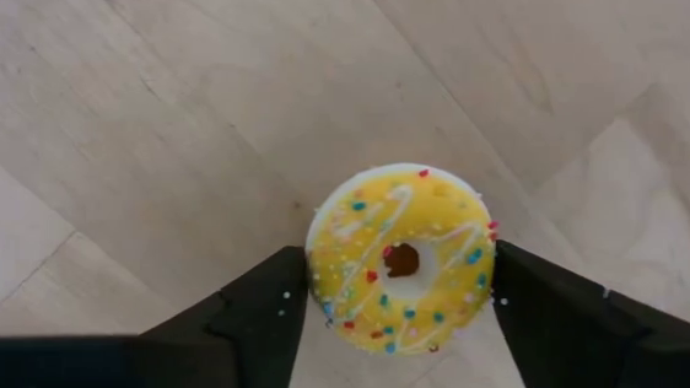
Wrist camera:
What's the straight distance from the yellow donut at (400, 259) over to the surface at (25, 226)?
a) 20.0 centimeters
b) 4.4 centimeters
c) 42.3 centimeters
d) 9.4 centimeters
d
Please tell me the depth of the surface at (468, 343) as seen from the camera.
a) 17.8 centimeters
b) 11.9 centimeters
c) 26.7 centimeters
b
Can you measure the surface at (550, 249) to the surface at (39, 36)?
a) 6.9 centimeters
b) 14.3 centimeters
b
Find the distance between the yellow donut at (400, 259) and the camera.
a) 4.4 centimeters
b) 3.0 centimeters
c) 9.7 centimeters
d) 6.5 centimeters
c
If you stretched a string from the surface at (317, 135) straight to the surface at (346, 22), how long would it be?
2.9 centimeters.
